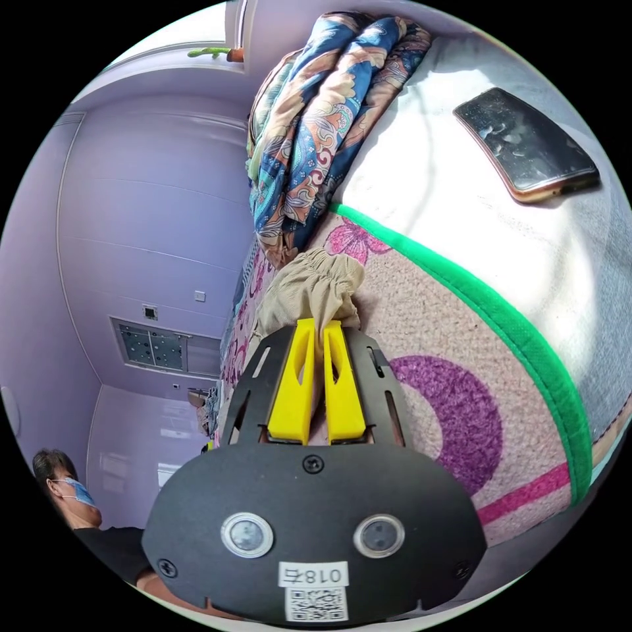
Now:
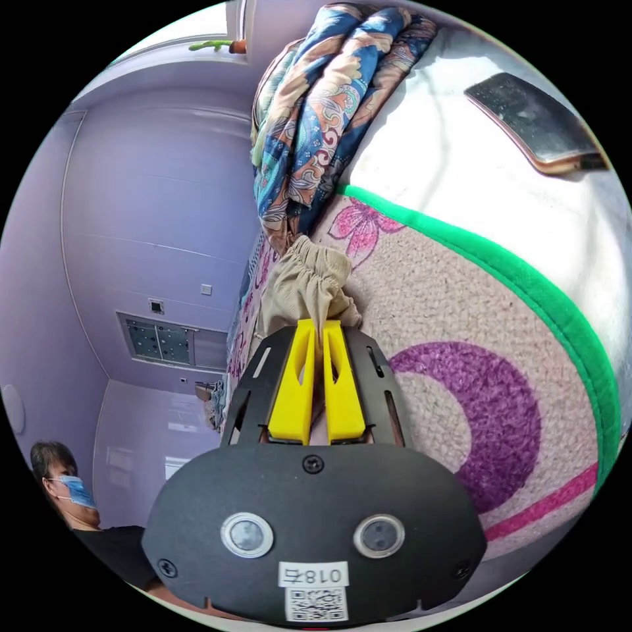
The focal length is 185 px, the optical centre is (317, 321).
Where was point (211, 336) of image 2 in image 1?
[204, 343]
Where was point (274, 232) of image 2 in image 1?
[271, 246]
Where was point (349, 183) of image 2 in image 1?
[341, 202]
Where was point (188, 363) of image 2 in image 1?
[181, 369]
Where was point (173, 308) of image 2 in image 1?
[167, 314]
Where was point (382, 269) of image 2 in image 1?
[370, 288]
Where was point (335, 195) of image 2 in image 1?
[328, 213]
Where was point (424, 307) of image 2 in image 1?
[405, 325]
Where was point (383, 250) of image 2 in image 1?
[372, 270]
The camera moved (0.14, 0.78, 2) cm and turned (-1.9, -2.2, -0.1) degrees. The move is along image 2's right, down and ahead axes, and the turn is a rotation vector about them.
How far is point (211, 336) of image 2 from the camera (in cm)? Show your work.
Match in image 1: (204, 343)
Lens distortion: too large to triangulate
Depth ~ 203.6 cm
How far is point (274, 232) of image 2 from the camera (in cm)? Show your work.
Match in image 1: (271, 246)
Lens distortion: too large to triangulate
Depth ~ 29.2 cm
